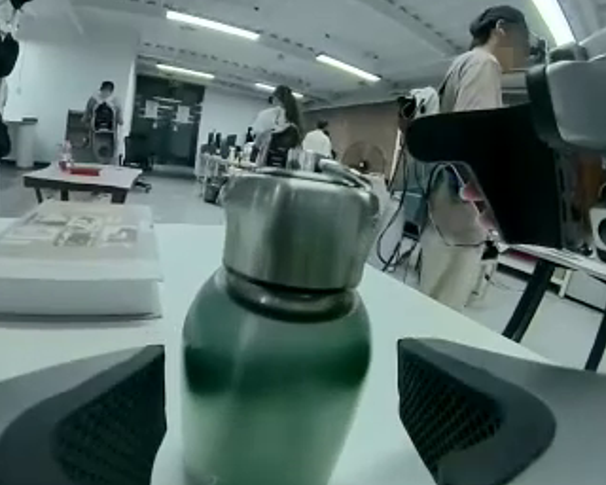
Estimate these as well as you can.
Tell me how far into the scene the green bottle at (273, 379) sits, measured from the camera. Around 79 millimeters.
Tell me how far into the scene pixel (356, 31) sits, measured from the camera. Around 3237 millimeters.
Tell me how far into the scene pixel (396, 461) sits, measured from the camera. Around 143 millimeters.
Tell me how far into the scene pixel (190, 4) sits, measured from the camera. Around 2862 millimeters.
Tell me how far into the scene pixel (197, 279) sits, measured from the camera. Around 312 millimeters.
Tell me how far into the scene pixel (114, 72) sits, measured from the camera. Around 3597 millimeters.
